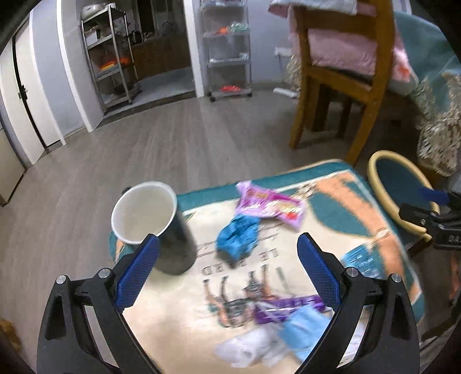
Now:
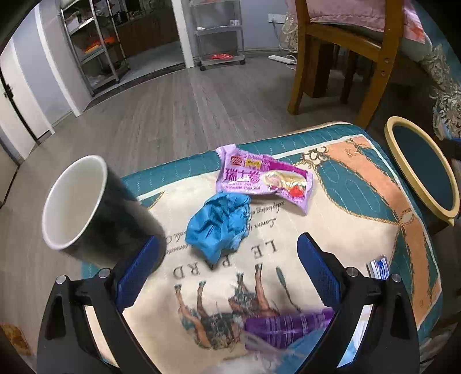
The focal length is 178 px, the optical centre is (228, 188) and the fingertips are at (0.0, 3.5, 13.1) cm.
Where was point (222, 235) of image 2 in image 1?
[243, 242]
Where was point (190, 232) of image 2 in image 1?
[219, 241]
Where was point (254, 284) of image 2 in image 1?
[261, 278]
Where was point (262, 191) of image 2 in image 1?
[267, 214]
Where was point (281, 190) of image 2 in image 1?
[281, 215]
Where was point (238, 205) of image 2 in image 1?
[252, 223]
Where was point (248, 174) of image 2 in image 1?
[258, 202]
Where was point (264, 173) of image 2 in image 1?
[269, 202]
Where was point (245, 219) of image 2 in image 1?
[256, 233]
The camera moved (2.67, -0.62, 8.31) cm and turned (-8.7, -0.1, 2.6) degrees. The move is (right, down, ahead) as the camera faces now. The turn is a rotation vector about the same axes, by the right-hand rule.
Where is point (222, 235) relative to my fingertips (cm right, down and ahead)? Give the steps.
Match in image 1: (243, 242)
Lens distortion: small
Without the rotation = (243, 242) rotated by (8.7, 0.1, -2.6) degrees = (245, 213)
Shift in x = 245 − 222 = 23 px
Pixels from centre = 245 − 228 = 17 px
Depth = (focal length × move right − pixels from centre × move ahead) ÷ shift = (178 × 2.67 − 17 × 8.31) ÷ 23 = (475.26 − 141.27) ÷ 23 = 333.99 ÷ 23 = 14.5 cm
Right of the camera ≈ -0.5 cm
Down from the camera ≈ 4.0 cm
Offset = (right, down, depth) − fingertips = (-0.5, 4.0, 14.5) − (0.0, 3.5, 13.1) = (-0.5, 0.5, 1.4) cm
Between the fingers? maybe
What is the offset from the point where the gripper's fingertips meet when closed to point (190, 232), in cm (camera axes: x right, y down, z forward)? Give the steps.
Match in image 1: (219, 241)
Lens distortion: too large to triangulate
Depth by eye ≈ 15.2 cm
Right of the camera ≈ -3.4 cm
Down from the camera ≈ 4.0 cm
Offset = (right, down, depth) − fingertips = (-3.4, 4.0, 15.2) − (0.0, 3.5, 13.1) = (-3.4, 0.5, 2.1) cm
Between the fingers? no
